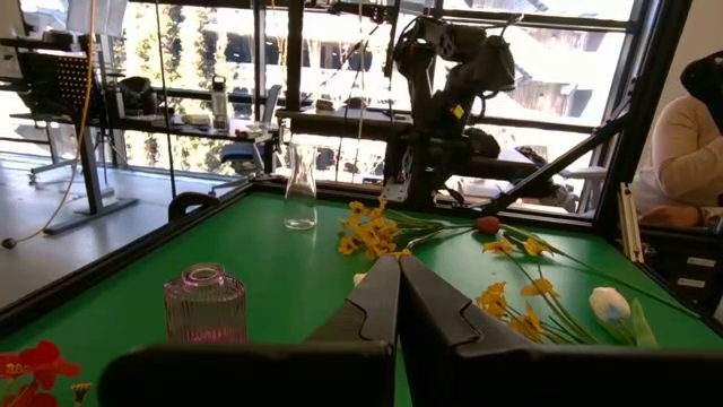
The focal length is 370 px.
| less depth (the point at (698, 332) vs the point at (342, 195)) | the point at (698, 332) |
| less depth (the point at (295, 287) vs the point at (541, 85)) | the point at (295, 287) |
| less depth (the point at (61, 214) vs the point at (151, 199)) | the point at (61, 214) |
